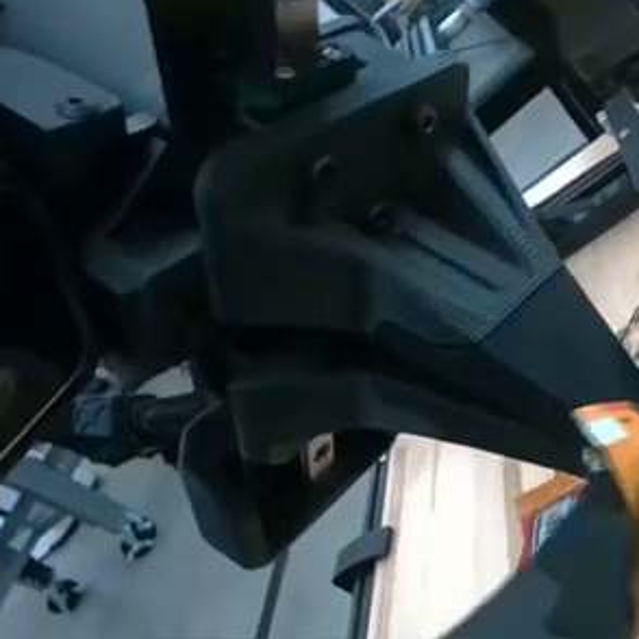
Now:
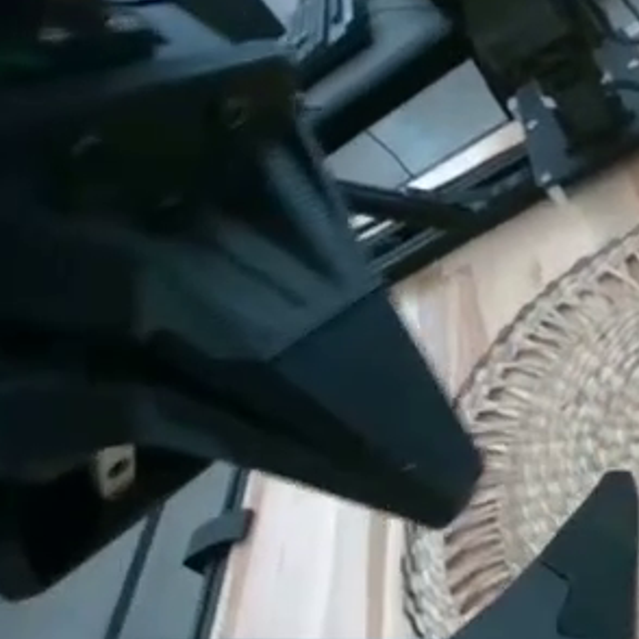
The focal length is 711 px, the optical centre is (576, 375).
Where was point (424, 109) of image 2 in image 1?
[512, 136]
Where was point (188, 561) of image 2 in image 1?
[335, 579]
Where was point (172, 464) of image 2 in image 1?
[370, 444]
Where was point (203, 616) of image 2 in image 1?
[356, 629]
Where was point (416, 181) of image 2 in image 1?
hidden
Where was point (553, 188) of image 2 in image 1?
out of view
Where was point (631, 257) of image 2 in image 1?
out of view
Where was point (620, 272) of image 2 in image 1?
out of view
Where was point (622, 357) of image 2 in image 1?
out of view
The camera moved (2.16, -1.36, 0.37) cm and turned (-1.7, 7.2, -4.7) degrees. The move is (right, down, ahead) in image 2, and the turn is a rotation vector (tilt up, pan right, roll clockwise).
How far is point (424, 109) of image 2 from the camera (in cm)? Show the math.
Match in image 1: (512, 136)
Lens distortion: small
Corrected for the turn = (512, 136) rotated by (1.7, -7.2, 4.7) degrees = (441, 99)
Parallax in x = 441 - 424 = 17 px
Pixels from centre = 441 - 576 = -135 px
Depth = (focal length * move right - pixels from centre * move ahead) / parallax = (711 * 2.16 - (-135) * 0.37) / 17 = (1535.76 - (-49.95)) / 17 = 1585.71 / 17 = 93.3 cm
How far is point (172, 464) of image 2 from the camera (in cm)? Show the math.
Match in image 1: (370, 444)
Lens distortion: small
Corrected for the turn = (370, 444) rotated by (1.7, -7.2, 4.7) degrees = (265, 404)
Parallax in x = 265 - 172 = 93 px
Pixels from centre = 265 - 576 = -311 px
Depth = (focal length * move right - pixels from centre * move ahead) / parallax = (711 * 2.16 - (-311) * 0.37) / 93 = (1535.76 - (-115.07)) / 93 = 1650.83 / 93 = 17.8 cm
